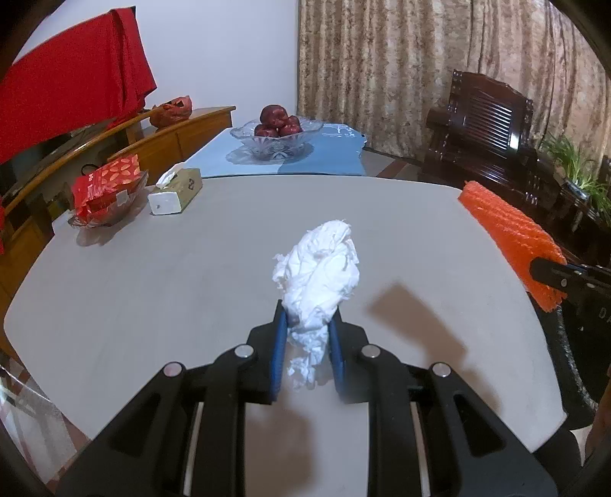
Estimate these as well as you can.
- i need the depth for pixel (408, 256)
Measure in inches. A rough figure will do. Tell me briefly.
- The estimated depth of pixel (408, 256) from the camera is 13 in.
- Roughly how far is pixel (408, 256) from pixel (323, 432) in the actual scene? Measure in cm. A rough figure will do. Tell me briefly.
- The distance from pixel (408, 256) to pixel (323, 432) is 27 cm.
